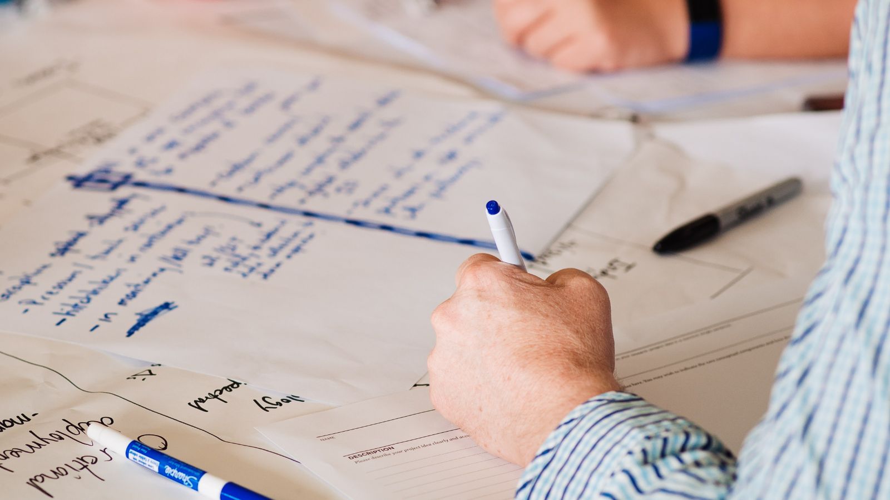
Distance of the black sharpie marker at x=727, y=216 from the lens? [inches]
34.5 inches
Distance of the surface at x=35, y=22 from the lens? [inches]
50.2 inches
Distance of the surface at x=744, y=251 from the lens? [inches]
33.6 inches
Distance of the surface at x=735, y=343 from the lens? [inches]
29.7 inches
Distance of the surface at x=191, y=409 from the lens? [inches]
28.3 inches
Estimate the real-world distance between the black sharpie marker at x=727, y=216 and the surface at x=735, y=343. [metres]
0.148 metres
